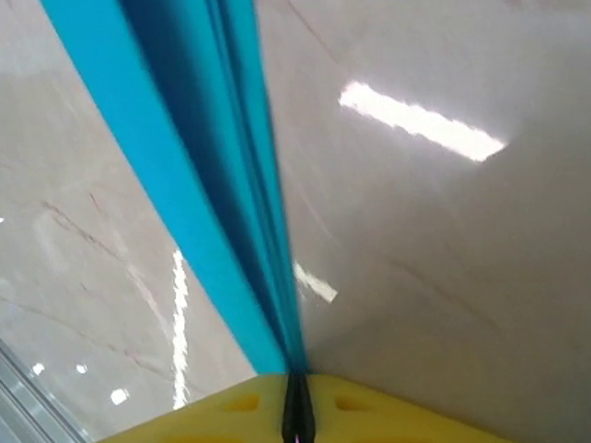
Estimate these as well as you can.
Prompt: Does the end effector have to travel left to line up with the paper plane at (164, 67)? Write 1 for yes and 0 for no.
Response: 1

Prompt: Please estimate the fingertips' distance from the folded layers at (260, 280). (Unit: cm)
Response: roughly 2.3 centimetres

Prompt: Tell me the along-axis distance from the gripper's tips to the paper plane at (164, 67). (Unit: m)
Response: roughly 0.014 metres

